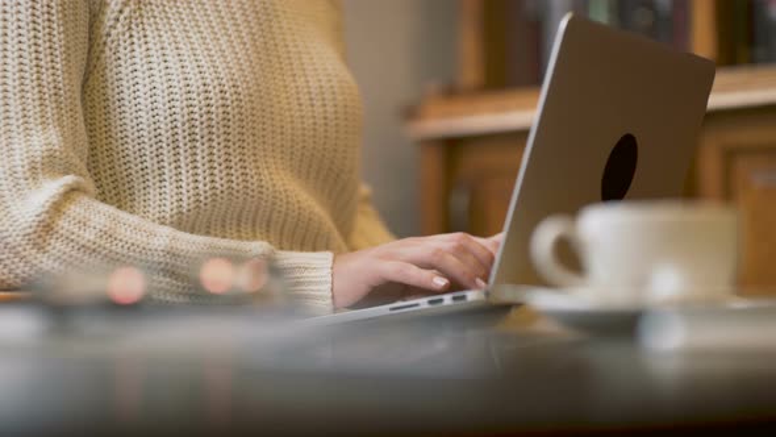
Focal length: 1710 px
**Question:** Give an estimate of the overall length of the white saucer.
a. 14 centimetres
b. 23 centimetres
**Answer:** a.

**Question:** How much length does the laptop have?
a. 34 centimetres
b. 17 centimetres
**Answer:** a.

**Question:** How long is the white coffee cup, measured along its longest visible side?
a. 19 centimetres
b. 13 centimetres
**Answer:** b.

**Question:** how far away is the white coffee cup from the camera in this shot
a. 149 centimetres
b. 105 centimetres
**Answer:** b.

